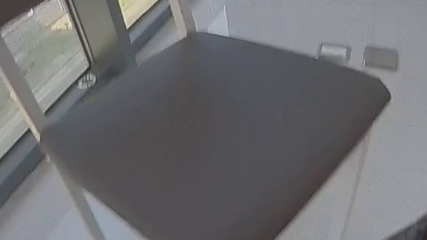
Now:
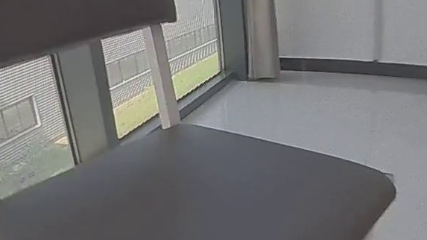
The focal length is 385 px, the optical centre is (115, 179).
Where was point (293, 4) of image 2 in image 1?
out of view
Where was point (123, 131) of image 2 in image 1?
[129, 17]
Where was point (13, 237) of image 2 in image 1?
[75, 160]
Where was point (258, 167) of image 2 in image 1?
[271, 75]
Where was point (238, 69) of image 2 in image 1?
out of view
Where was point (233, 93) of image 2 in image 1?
out of view
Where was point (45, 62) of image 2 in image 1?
out of view
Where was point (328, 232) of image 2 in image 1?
[331, 136]
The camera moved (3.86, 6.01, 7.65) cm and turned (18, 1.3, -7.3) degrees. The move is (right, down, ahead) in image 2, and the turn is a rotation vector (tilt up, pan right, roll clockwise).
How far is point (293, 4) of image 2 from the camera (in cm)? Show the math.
In image 1: out of view, so can't triangulate
Depth by eye ≈ 228.6 cm
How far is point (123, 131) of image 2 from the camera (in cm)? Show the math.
In image 1: (129, 17)
Lens distortion: too large to triangulate
Depth by eye ≈ 163.6 cm
